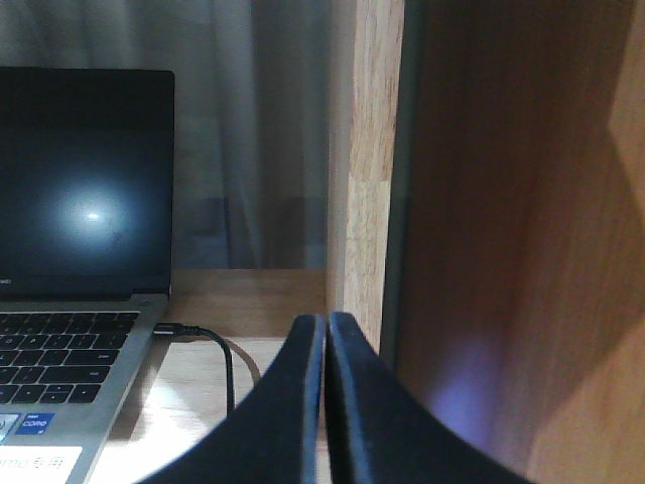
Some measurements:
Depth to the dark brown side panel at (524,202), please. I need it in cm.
It's 35.8 centimetres away.
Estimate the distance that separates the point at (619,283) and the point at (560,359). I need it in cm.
Just about 7.8 centimetres.
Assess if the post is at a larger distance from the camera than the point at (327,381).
Yes
